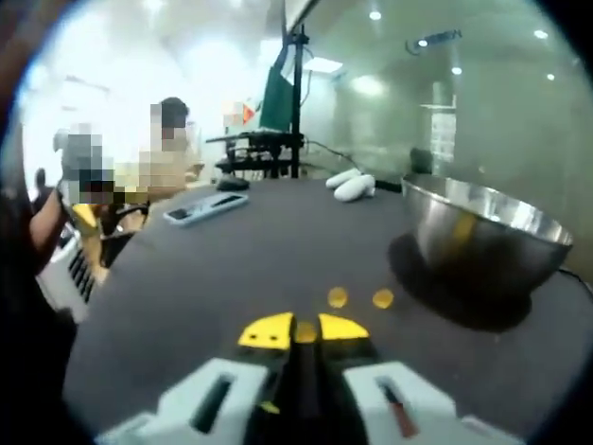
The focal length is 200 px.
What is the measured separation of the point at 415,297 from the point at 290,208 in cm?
26.7

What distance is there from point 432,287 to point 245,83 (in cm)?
319.0

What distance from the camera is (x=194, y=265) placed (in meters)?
0.19

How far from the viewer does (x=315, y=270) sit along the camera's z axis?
18.9 cm

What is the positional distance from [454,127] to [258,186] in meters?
0.60

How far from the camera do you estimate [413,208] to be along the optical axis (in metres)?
0.14

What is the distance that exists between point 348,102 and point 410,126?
44.6 cm

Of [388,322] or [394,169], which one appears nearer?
[388,322]

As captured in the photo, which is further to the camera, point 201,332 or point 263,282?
point 263,282

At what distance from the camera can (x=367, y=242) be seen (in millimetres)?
240

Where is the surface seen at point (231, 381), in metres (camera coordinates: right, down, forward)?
(-0.022, 0.051, 0.047)

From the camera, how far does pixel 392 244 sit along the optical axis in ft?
0.76

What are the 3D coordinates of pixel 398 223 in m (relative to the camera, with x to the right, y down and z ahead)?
(0.168, 0.002, 0.298)

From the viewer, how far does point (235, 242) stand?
9.42 inches

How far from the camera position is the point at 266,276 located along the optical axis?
179 mm

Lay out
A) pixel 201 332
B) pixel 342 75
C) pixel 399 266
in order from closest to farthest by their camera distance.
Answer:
pixel 201 332 → pixel 399 266 → pixel 342 75

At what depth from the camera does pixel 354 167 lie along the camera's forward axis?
3.053 ft

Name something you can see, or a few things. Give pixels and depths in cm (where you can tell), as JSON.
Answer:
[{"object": "stainless steel bowl", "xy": [481, 242]}, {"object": "table", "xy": [202, 278], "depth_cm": 17.1}]
